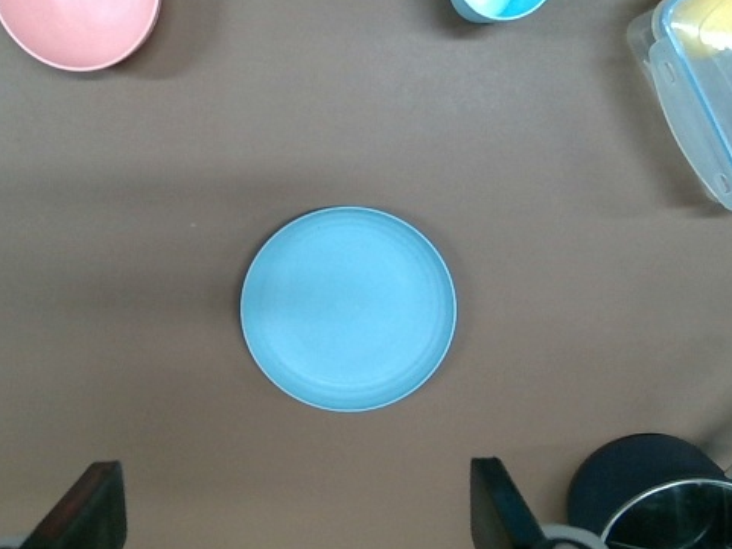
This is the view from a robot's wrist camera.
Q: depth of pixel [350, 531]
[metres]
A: 0.641 m from the camera.
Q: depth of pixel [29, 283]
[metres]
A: 0.559 m from the camera.
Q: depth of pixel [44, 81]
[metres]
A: 0.512 m from the camera.
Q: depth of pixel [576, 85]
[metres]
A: 0.531 m from the camera.
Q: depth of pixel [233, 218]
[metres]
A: 0.550 m from the camera.
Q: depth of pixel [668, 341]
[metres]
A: 0.596 m from the camera.
